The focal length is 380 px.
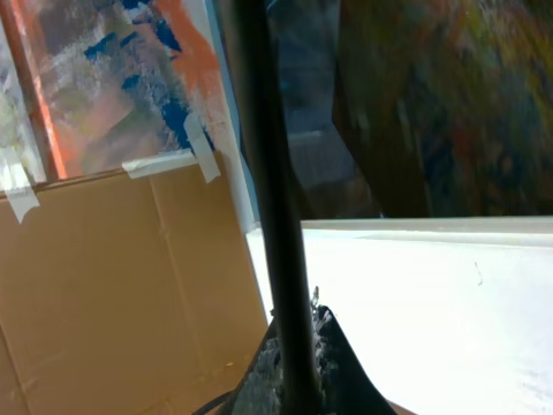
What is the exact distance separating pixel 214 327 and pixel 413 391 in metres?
0.567

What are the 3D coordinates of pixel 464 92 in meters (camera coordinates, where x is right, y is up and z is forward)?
(0.912, 0.554, 1.750)

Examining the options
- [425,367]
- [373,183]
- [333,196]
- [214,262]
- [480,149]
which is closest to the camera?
[425,367]

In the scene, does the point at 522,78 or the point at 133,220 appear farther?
the point at 522,78

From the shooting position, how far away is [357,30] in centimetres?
142.0

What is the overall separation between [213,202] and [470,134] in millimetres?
1358

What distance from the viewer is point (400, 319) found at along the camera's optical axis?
67.9 centimetres

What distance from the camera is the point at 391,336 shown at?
71.1cm

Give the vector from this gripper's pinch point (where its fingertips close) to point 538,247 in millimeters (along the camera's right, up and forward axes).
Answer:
(323, -15, 352)

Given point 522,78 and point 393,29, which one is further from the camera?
point 522,78

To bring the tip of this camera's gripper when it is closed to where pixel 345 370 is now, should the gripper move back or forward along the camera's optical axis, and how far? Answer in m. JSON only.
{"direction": "back", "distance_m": 0.032}

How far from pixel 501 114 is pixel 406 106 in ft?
2.470

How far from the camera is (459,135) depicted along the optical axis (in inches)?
67.33

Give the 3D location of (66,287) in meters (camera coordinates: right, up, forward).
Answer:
(-0.483, -0.185, 0.884)

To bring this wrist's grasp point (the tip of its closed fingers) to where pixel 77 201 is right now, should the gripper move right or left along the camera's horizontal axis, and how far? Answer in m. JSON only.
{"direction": "left", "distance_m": 0.472}

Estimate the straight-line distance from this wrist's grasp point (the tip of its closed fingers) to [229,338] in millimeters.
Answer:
1058

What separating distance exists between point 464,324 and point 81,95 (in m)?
0.957

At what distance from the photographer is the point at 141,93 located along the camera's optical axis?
0.989 meters

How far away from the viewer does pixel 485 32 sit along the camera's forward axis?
188.0cm

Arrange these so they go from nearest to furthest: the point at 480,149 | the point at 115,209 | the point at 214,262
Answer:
the point at 115,209
the point at 214,262
the point at 480,149

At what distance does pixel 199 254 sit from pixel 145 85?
1.543 feet

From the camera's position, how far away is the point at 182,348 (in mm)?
1019

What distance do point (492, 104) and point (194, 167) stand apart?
163.4 cm

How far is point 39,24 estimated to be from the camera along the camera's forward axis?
34.97 inches

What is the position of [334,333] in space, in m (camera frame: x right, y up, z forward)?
(0.012, -0.026, 0.076)

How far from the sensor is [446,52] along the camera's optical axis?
5.569 feet

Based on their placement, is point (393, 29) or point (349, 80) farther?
point (393, 29)
